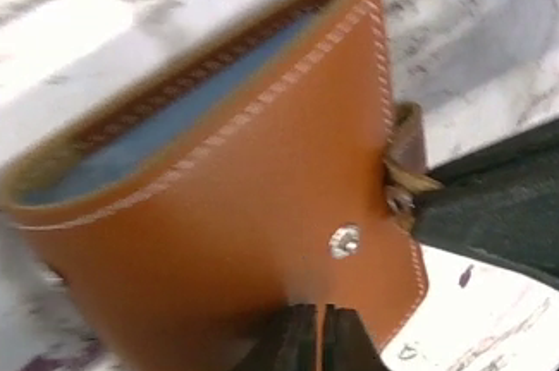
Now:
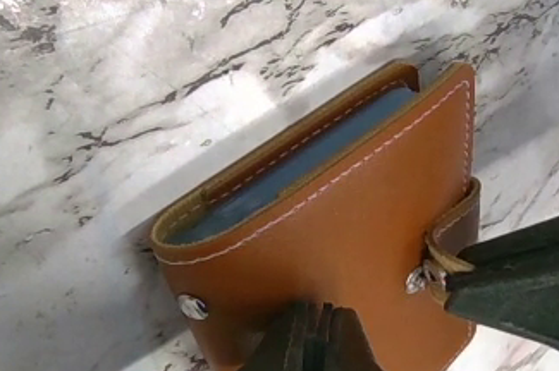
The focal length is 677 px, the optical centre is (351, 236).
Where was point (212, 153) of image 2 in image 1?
[64, 93]
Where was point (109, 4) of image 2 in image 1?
out of view
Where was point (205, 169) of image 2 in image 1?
[60, 112]
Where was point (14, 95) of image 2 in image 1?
out of view
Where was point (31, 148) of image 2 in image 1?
out of view
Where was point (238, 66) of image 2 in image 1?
out of view
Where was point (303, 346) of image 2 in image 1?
on the gripper
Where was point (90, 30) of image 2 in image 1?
out of view
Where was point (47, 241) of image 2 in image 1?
out of view
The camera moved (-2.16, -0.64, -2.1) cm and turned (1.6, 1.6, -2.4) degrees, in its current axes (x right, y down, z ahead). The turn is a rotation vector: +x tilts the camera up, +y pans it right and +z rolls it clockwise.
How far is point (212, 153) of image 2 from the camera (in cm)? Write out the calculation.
Same point in image 1: (64, 93)
Lens distortion: small
Corrected for the turn = (64, 93) rotated by (-1.6, -1.6, 2.4) degrees = (49, 99)
Parallax in x = 49 - 212 = -163 px
Pixels from centre = 49 - 351 = -302 px
Depth = (focal length · move right - pixels from centre · move ahead) / parallax = (677 · (-2.16) - (-302) · (-2.1)) / (-163) = (-1462.32 - 634.2) / (-163) = -2096.52 / (-163) = 12.9 cm
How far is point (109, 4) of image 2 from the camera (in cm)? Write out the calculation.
Same point in image 1: out of view, so can't triangulate
Estimated depth ≈ 10.1 cm
